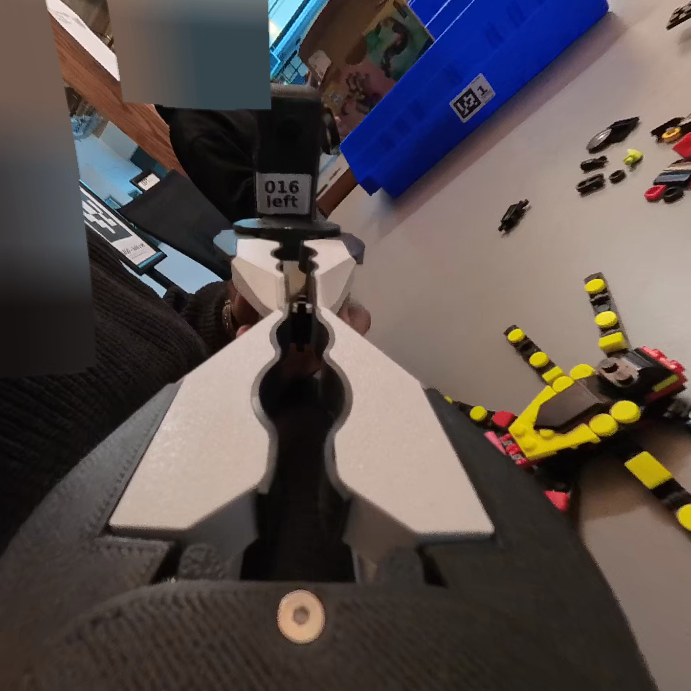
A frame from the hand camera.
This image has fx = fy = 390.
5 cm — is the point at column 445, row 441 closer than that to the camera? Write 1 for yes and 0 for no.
0
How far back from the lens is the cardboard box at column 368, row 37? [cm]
49.6 cm
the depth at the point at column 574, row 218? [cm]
26.3 cm
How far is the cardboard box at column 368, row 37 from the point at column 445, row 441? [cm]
57.8 cm
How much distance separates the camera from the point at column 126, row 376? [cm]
22.7 cm
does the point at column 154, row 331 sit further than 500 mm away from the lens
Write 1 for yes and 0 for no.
0
